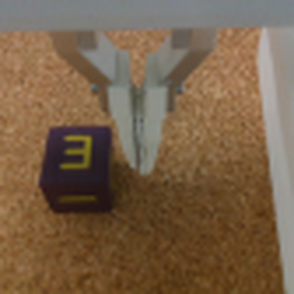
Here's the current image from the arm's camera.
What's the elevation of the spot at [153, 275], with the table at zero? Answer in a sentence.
It's 0.00 m up.
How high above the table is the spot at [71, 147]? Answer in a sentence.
Its height is 0.03 m.
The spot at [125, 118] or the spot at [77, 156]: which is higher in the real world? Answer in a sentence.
It's the spot at [125, 118].
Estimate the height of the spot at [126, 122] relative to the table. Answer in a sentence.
Its height is 0.07 m.
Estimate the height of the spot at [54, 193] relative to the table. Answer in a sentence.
It's 0.02 m up.
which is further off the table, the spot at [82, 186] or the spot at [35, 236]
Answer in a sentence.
It's the spot at [82, 186].
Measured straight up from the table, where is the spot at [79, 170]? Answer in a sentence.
It's 0.03 m up.
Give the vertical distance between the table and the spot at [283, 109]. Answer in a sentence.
It's 0.09 m up.
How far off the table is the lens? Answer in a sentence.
It's 0.19 m up.
